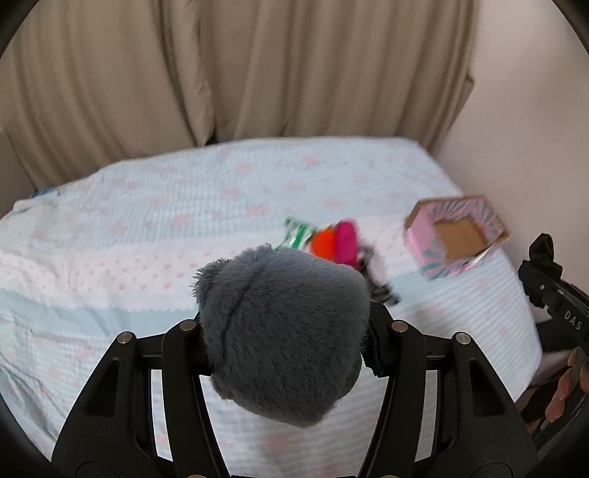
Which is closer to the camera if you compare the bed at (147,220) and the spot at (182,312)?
the spot at (182,312)
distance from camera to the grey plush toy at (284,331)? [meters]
0.067 meters
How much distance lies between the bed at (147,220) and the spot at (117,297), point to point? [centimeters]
21.6 centimeters
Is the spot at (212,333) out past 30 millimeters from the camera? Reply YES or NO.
YES
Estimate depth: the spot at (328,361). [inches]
2.4 inches
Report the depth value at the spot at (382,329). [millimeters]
77 millimeters
